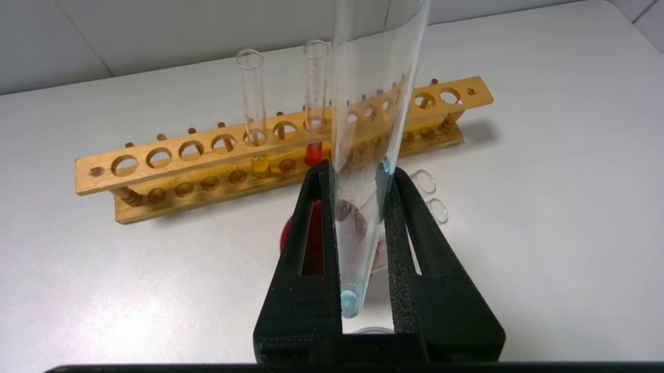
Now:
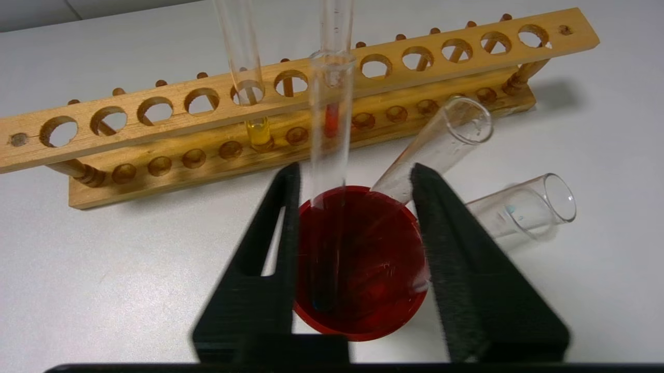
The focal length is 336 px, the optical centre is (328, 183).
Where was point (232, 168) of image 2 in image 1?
[239, 190]
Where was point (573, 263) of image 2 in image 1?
[490, 254]
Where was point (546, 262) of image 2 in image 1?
[470, 253]
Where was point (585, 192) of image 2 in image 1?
[499, 203]
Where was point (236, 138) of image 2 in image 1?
[241, 167]
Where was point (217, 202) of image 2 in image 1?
[228, 216]
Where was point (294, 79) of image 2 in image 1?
[286, 126]
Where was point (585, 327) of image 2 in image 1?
[497, 298]
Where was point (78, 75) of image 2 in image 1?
[114, 120]
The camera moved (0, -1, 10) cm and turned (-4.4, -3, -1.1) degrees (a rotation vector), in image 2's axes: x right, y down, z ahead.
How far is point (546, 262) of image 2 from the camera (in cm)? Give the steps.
Same point in image 1: (470, 253)
Lens distortion: small
Without the rotation = (470, 253) rotated by (4.4, 3, 1.1) degrees = (488, 231)
Disparity in x = 488 - 546 = -58 px
Pixels from centre = 488 - 328 = 160 px
Depth = (focal length × move right - pixels from centre × move ahead) / disparity = (336 × 0 - 160 × 10) / (-58) = (0 - 1600) / (-58) = -1600 / (-58) = 27.6 cm
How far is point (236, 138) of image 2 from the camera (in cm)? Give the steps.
Same point in image 1: (241, 167)
Lens distortion: small
Without the rotation = (241, 167) rotated by (4.4, 3, 1.1) degrees = (260, 140)
Disparity in x = 260 - 236 = 24 px
Pixels from centre = 260 - 328 = -68 px
Depth = (focal length × move right - pixels from centre × move ahead) / disparity = (336 × 0 - (-68) × 10) / 24 = (0 - (-680)) / 24 = 680 / 24 = 28.3 cm
